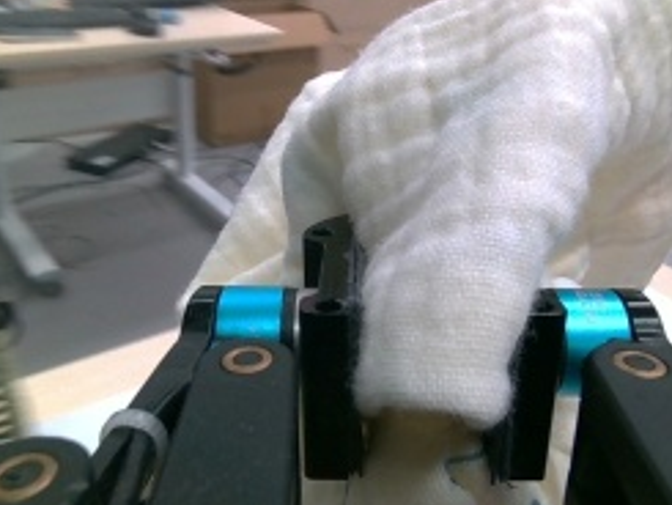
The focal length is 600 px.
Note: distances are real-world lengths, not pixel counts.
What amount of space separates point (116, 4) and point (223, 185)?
0.753m

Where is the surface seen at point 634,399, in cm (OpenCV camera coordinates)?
(3.3, 1.6, 6.5)

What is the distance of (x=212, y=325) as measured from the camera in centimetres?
8.5

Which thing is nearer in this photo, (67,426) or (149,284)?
(67,426)

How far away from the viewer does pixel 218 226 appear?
1.976 metres

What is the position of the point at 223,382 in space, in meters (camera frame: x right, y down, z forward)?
(-0.013, 0.015, 0.069)

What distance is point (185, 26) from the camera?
1.572 metres

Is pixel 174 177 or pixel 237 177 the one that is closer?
pixel 174 177

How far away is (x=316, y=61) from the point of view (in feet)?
8.465

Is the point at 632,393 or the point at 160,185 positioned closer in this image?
the point at 632,393

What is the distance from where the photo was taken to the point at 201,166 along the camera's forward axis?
7.693 ft

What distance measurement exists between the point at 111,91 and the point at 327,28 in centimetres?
102.1

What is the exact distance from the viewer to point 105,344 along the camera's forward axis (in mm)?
1453

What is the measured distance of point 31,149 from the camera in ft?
7.779

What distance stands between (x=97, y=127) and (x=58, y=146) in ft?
2.076

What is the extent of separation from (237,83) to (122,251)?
0.956 meters

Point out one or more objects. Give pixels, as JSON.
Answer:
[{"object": "cloth", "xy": [508, 185]}]

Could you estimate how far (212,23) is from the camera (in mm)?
1624
